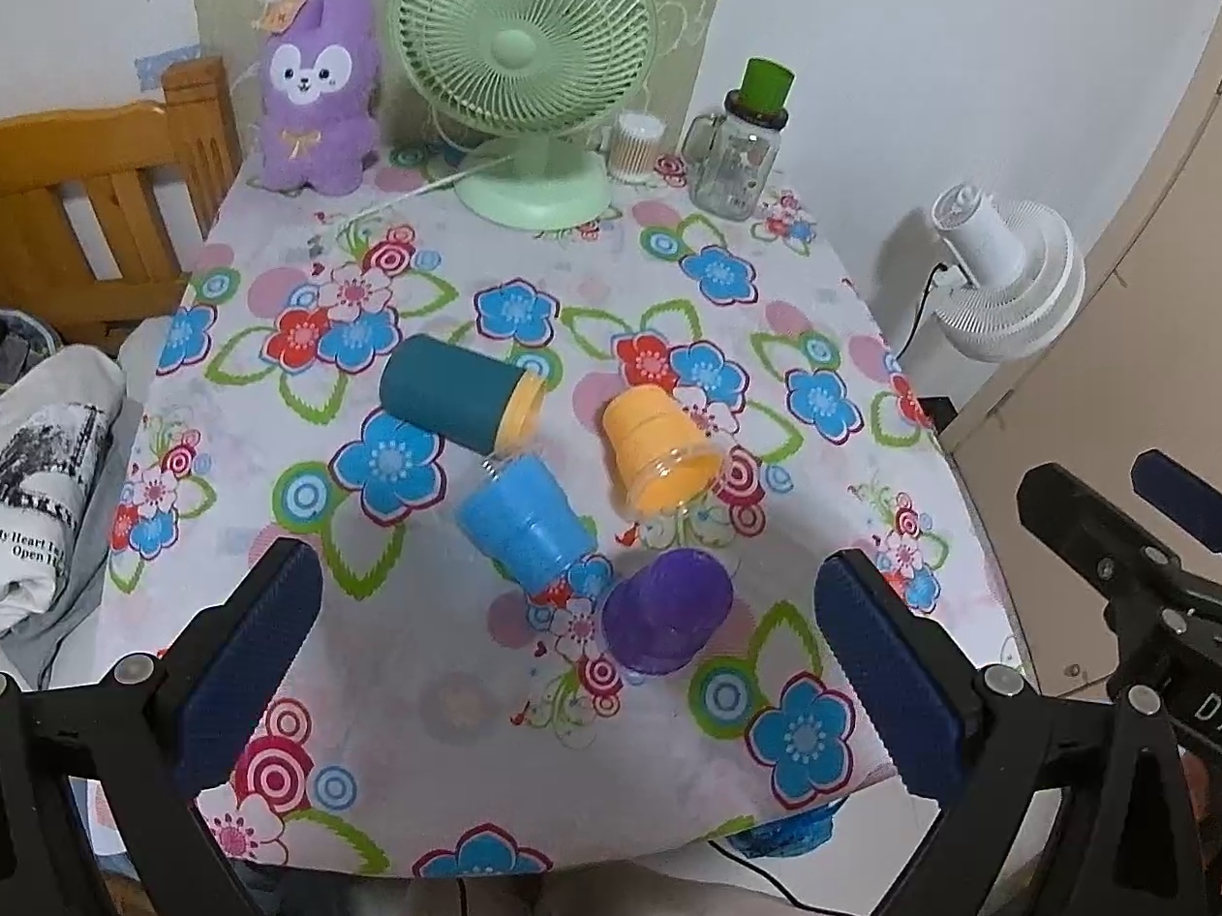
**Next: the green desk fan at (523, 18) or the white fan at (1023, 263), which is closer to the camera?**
The green desk fan.

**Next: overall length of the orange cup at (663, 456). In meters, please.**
0.091 m.

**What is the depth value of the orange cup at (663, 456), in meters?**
0.365 m.

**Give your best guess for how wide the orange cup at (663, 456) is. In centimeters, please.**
6.3 cm.

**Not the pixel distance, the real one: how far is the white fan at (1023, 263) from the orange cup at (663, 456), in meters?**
0.749 m.

